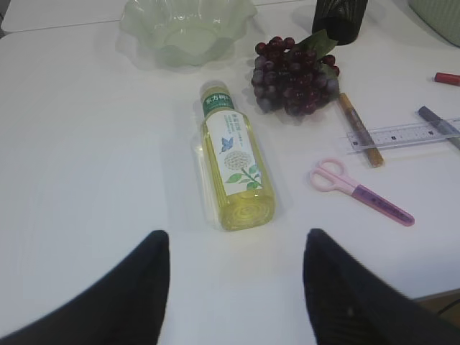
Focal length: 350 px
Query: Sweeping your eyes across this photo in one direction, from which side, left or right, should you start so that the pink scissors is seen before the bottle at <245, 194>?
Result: right
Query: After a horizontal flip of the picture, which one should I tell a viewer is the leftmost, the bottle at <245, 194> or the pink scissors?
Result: the pink scissors
